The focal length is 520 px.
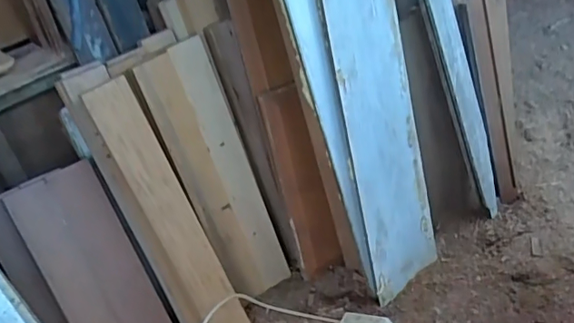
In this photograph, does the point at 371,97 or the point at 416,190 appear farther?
the point at 416,190

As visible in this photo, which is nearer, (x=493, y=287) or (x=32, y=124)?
(x=32, y=124)

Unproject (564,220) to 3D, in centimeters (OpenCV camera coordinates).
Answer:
(94.0, 20.2, 176.3)

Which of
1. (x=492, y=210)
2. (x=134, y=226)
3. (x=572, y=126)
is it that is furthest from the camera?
(x=572, y=126)

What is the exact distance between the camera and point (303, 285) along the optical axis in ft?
5.079

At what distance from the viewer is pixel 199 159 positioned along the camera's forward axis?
1339mm

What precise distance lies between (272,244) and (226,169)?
0.984 ft

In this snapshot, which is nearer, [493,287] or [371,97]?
[371,97]

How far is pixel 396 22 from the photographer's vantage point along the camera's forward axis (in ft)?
4.244

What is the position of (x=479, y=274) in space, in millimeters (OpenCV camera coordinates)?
(588, 346, 1592)

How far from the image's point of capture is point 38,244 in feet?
4.239

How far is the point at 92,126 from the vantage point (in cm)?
114.0

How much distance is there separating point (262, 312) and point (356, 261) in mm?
318

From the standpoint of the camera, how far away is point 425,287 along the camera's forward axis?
1527mm

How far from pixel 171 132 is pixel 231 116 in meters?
0.187

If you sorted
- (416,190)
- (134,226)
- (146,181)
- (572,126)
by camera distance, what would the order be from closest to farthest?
(146,181) → (134,226) → (416,190) → (572,126)

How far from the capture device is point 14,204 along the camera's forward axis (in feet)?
4.099

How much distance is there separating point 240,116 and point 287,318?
0.581 m

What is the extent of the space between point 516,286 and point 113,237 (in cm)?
116.8

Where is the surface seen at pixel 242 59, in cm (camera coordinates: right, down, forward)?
(-11.4, -25.9, 132.1)

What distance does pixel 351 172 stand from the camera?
1364 mm

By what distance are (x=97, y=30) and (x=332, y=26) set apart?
0.567 meters

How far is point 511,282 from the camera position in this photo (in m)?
1.555
